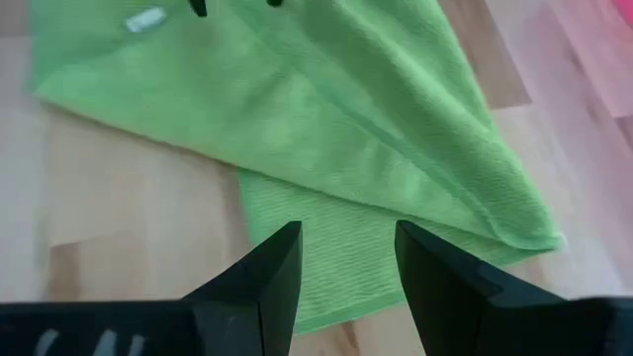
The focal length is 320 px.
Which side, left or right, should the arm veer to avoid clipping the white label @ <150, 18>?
right

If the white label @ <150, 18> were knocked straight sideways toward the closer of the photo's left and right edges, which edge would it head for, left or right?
left

